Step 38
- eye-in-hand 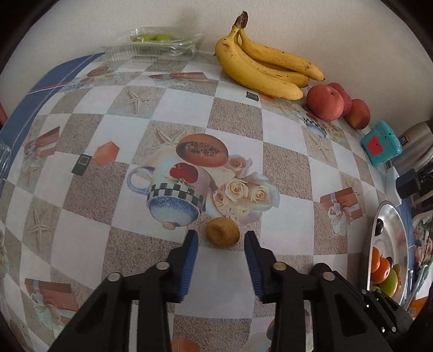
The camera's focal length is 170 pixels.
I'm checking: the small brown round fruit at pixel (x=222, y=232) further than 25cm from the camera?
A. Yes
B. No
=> B
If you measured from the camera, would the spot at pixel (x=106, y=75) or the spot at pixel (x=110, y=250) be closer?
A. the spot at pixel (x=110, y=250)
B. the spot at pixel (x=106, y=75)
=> A
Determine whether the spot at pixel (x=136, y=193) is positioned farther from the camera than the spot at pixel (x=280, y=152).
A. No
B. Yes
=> A
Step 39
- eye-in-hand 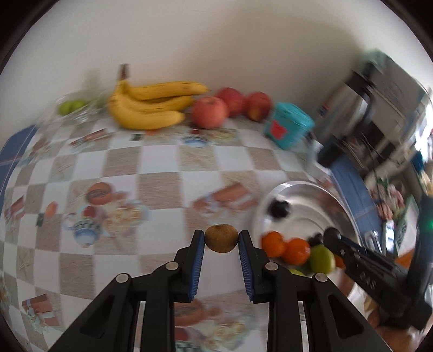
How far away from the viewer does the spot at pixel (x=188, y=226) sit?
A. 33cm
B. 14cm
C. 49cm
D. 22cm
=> D
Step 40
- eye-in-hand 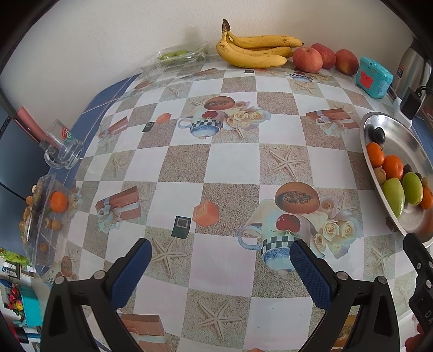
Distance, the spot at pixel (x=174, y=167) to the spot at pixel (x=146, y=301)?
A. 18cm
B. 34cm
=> A
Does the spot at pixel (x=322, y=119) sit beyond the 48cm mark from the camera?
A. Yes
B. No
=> B
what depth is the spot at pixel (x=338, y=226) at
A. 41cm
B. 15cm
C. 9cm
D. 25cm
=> B
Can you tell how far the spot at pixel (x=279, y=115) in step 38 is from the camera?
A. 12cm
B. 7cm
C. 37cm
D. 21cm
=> D
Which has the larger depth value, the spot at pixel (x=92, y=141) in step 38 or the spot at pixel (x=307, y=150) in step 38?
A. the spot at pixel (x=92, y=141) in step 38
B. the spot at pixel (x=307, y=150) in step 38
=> B
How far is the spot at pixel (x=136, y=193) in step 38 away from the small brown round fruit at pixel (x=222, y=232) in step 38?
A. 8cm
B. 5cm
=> A
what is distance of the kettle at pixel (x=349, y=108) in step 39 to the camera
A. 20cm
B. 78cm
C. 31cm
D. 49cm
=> C
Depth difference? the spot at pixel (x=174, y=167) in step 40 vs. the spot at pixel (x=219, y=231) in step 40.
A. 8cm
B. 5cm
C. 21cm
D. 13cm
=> B
